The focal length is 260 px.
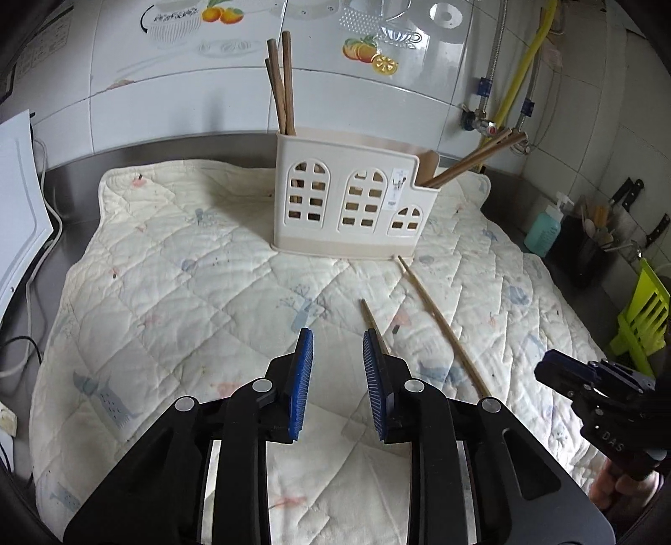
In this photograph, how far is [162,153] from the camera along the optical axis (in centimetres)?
30.5

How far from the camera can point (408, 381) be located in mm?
80

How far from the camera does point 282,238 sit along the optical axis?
12.05 inches

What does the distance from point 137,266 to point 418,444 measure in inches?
13.11

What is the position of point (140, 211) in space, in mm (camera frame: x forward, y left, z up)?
(322, 322, 98)

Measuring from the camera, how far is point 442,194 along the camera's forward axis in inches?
19.46

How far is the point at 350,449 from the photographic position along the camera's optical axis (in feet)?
0.517

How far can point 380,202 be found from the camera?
0.281 metres

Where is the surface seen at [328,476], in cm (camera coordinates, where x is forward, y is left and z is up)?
(13.9, 0.6, -14.3)

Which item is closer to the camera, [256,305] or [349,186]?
[256,305]

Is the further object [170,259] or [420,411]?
[170,259]

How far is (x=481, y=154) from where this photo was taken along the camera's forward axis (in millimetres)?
233

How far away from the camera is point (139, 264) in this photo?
0.820 feet

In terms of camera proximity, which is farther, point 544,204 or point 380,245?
point 544,204

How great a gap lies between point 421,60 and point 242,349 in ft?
1.678

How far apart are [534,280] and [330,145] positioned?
16.03 inches

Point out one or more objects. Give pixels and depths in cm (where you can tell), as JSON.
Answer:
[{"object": "green rack", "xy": [642, 319]}, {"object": "white board", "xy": [17, 218]}, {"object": "cream utensil holder", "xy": [352, 206], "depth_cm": 28.1}, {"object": "quilted mat", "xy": [168, 294], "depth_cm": 22.9}]

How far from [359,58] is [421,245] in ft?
1.061
